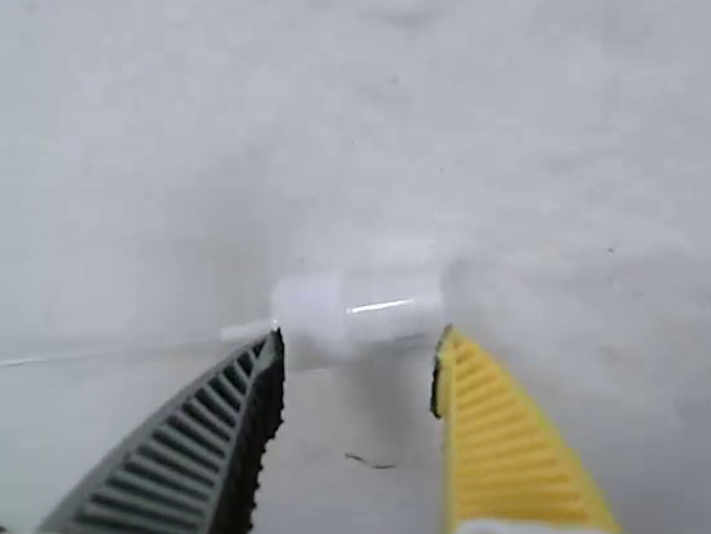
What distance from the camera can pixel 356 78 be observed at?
0.128 meters

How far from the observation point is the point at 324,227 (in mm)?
146

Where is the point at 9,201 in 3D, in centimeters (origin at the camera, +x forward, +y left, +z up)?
(15.8, 9.5, 1.8)

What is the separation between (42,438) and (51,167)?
0.338ft

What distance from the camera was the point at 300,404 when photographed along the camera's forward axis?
17.3 cm

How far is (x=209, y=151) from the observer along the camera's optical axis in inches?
5.58

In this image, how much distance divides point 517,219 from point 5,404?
177 mm

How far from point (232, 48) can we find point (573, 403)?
121mm

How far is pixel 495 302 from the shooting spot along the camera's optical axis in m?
0.147

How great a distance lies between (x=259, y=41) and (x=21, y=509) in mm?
202

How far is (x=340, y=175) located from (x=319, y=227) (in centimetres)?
1.5

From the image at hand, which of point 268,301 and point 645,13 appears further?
point 268,301

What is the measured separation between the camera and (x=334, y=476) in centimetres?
18.4

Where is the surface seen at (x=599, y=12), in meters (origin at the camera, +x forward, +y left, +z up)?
(0.116, -0.047, 0.050)

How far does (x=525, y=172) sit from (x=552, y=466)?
0.216 ft

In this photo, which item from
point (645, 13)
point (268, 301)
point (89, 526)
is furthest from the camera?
point (268, 301)

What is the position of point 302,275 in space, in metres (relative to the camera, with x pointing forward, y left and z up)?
(0.153, 0.014, -0.002)

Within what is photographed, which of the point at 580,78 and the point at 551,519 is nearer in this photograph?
the point at 551,519

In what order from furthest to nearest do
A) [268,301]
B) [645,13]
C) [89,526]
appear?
1. [268,301]
2. [645,13]
3. [89,526]

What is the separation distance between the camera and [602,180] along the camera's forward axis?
0.424ft

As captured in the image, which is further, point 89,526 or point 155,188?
point 155,188

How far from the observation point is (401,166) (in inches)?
5.34

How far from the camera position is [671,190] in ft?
0.417
